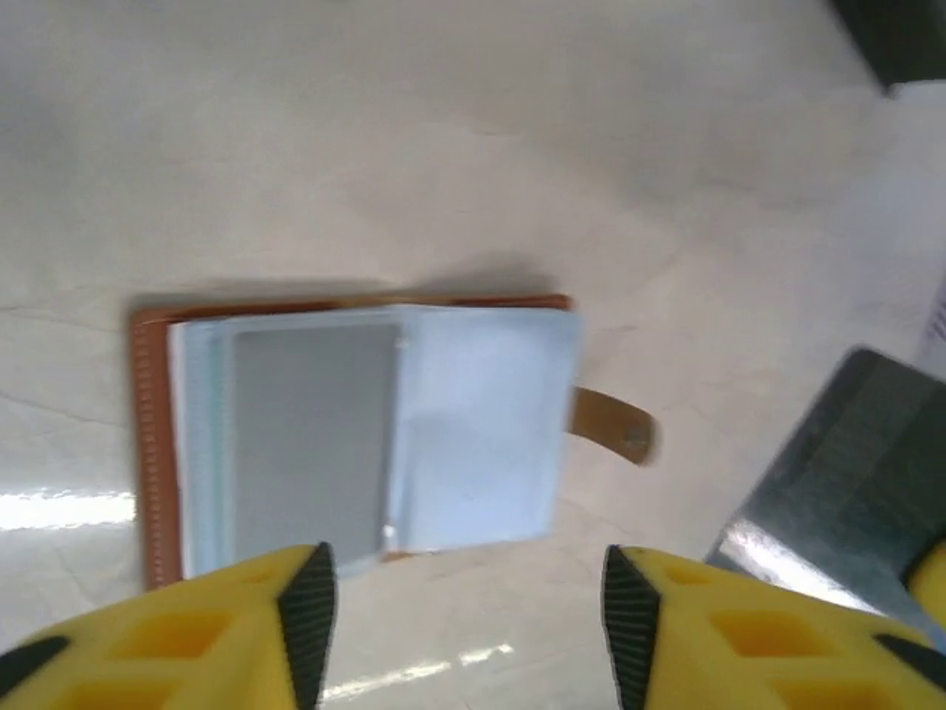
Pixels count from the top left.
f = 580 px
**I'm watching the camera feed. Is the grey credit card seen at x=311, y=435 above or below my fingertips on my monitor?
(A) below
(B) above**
(B)

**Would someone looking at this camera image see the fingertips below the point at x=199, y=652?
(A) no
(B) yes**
(A)

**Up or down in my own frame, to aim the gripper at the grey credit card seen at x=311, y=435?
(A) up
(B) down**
(B)

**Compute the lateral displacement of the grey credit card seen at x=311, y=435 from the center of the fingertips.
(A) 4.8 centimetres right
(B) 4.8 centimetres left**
(B)

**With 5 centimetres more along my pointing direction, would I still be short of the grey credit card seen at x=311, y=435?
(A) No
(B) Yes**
(B)

